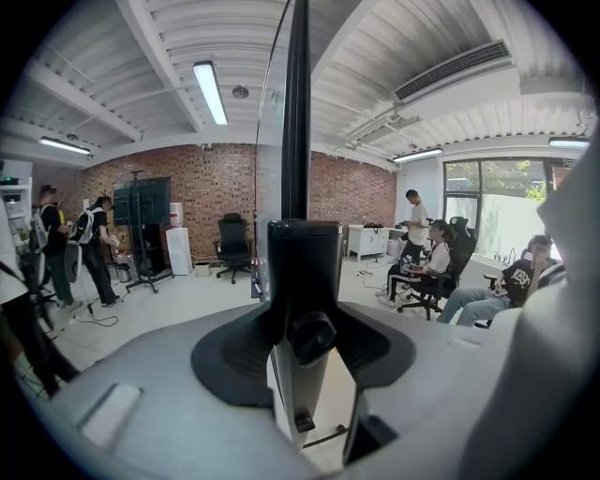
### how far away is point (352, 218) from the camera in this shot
3295 millimeters.

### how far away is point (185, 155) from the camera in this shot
1964 millimeters.

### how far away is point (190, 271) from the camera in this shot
2186 millimeters.

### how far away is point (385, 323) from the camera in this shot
68 millimeters.

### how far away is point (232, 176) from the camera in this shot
2330 millimeters.

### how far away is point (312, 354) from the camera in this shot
73 millimeters.

